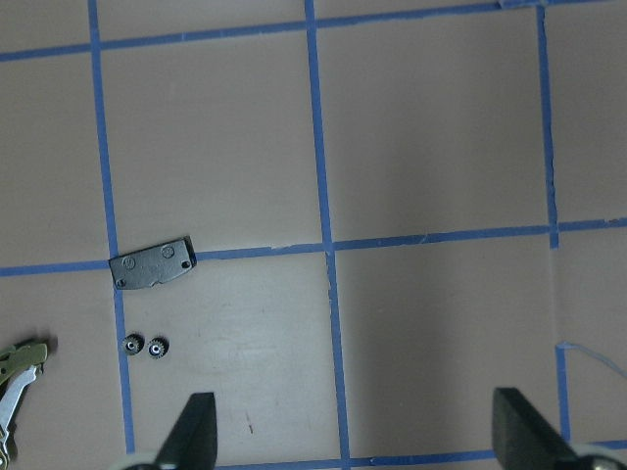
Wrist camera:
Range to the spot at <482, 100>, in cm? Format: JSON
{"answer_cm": 48.7}
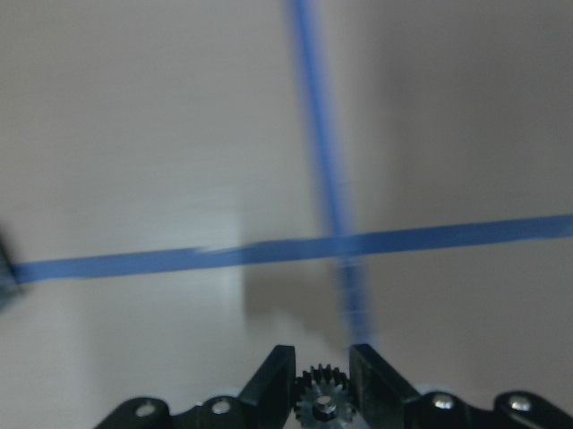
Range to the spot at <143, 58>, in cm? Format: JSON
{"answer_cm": 18.4}
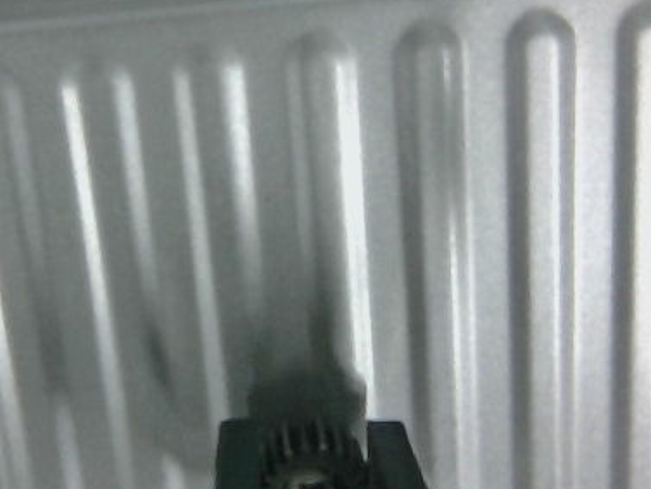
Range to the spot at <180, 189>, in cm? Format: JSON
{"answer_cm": 15.0}
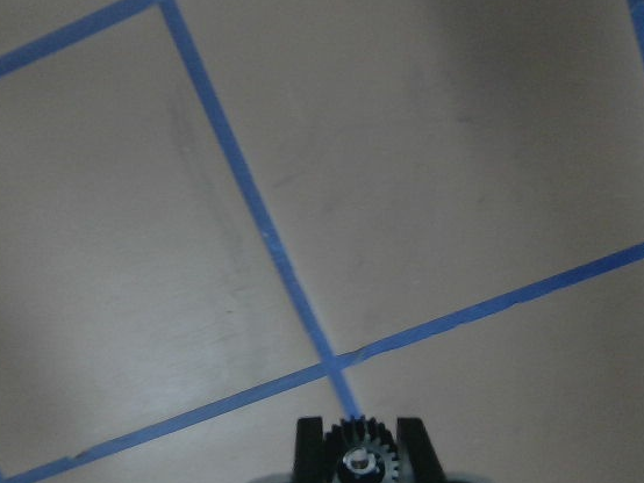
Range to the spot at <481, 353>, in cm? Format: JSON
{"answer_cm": 34.6}
